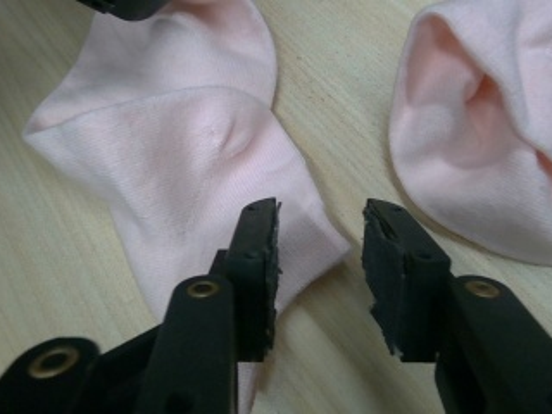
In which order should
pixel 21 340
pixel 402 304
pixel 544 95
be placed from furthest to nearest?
1. pixel 21 340
2. pixel 544 95
3. pixel 402 304

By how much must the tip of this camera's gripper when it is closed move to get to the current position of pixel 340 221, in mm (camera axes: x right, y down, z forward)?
(8, -2, 5)

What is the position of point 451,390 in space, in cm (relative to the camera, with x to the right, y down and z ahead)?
(3.1, 3.3, 6.5)

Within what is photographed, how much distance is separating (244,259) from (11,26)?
17.4cm

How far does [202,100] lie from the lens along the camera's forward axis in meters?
0.101

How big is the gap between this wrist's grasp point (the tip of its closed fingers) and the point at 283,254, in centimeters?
1.8

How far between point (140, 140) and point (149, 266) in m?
0.034

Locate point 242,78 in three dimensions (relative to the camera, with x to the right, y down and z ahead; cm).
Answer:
(-1.2, -4.6, 13.4)

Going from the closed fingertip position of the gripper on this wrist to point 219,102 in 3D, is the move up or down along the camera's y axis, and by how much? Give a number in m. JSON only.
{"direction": "up", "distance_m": 0.035}

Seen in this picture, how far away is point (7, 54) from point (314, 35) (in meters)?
0.134

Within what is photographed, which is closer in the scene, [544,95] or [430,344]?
[430,344]

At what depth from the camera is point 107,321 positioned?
12.9cm

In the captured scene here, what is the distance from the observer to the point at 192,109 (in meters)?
0.100

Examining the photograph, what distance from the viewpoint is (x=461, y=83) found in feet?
0.345

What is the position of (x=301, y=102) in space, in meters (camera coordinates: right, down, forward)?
(0.009, -0.038, 0.135)

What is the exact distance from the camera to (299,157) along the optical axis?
0.364 ft

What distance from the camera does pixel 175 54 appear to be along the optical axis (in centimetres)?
13.8

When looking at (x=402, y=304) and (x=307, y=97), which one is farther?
(x=307, y=97)

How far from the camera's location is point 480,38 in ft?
0.308

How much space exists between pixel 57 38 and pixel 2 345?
0.124 metres

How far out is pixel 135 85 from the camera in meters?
0.126

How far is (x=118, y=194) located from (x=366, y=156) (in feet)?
0.255

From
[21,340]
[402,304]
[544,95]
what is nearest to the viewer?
[402,304]

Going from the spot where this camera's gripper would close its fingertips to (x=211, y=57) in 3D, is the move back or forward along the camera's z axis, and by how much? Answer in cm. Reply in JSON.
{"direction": "forward", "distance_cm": 2.3}

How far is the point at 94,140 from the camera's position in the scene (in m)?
0.093

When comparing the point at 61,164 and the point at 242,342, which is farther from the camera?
the point at 61,164

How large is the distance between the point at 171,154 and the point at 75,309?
0.073m
